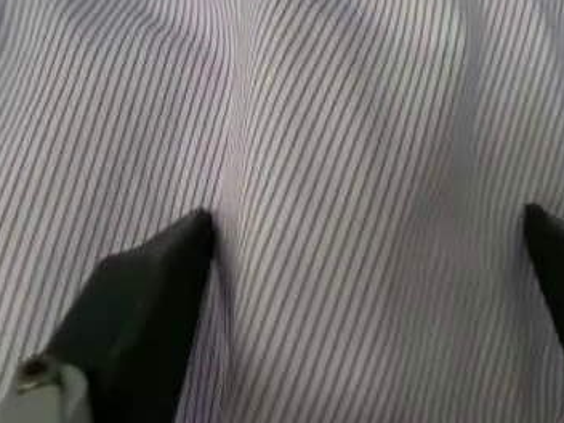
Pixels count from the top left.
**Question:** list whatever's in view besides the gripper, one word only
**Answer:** Cloth

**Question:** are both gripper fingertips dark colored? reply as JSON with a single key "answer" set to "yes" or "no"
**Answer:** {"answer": "yes"}

**Question:** Find the depth of the spot at pixel [451, 305]. Report lengths in meters. No need to be exact.
**Answer:** approx. 0.14 meters

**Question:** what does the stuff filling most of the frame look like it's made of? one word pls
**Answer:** Fabric

**Question:** Find the distance between the striped shirt near [342, 36] and the camera. Report lengths in meters. No need to be exact.
**Answer:** approx. 0.15 meters

**Question:** If I drew a straight line from the spot at pixel [451, 305] to the striped shirt near [342, 36], how long would it be? Report lengths in meters. No need to be exact.
**Answer:** approx. 0.06 meters

